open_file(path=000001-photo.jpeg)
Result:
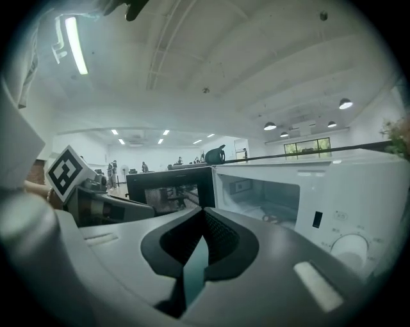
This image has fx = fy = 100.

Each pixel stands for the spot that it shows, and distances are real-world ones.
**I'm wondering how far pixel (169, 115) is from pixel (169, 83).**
In the real scene, pixel (169, 83) and pixel (169, 115) are separated by 0.89 m, point to point.

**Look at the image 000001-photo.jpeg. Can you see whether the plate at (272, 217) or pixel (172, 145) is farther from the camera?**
Of the plate at (272, 217) and pixel (172, 145), the one with the larger depth is pixel (172, 145).

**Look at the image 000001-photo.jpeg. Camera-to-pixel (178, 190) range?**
In camera coordinates, pixel (178, 190) has a depth of 0.36 m.

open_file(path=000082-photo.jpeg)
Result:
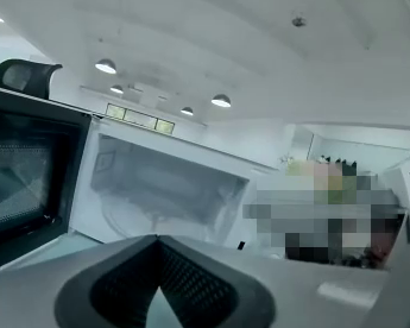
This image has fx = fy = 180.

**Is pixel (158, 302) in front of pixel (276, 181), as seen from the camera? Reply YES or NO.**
YES

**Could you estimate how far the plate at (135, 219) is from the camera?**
The plate at (135, 219) appears at a camera distance of 0.38 m.

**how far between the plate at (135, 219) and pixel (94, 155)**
Taking depth into account, the plate at (135, 219) and pixel (94, 155) are 0.18 m apart.

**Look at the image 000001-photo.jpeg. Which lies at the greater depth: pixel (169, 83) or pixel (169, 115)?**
Between pixel (169, 83) and pixel (169, 115), the greater distance from the camera belongs to pixel (169, 115).

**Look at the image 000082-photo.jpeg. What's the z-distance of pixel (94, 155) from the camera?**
From the lens, pixel (94, 155) is about 0.28 m away.

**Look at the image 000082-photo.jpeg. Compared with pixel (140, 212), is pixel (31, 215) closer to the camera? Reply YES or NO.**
YES

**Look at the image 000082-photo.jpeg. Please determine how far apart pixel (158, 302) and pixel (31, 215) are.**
The direct distance between pixel (158, 302) and pixel (31, 215) works out to 0.24 m.

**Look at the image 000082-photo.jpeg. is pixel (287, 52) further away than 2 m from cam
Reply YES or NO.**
YES

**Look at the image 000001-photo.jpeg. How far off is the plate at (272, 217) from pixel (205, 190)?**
The distance separating pixel (205, 190) and the plate at (272, 217) is roughly 0.27 m.

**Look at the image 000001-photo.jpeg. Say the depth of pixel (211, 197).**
Looking through the camera, pixel (211, 197) is about 0.37 m away.

